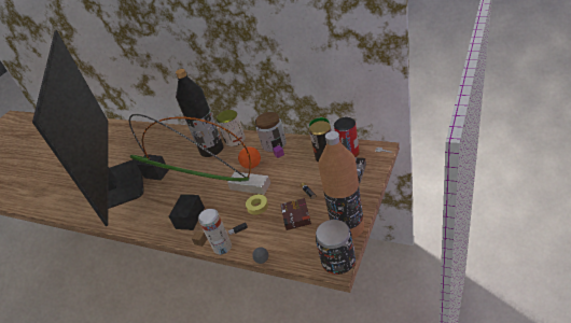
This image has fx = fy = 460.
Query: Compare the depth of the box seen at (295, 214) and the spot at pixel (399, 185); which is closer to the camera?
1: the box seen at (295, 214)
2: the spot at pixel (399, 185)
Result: 1
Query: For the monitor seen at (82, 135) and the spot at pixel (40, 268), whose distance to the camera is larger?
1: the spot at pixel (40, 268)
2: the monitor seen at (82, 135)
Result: 1
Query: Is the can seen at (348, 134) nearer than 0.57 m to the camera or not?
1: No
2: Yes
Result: 1
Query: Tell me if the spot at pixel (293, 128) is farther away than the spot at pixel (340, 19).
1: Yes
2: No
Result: 1
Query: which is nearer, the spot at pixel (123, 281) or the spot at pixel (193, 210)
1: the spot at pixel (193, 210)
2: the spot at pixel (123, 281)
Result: 1
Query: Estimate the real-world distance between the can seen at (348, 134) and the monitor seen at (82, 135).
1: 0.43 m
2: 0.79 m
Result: 2
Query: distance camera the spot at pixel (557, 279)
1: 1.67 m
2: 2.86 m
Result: 1
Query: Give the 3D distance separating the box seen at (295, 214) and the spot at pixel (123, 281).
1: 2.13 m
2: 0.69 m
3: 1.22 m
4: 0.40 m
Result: 3
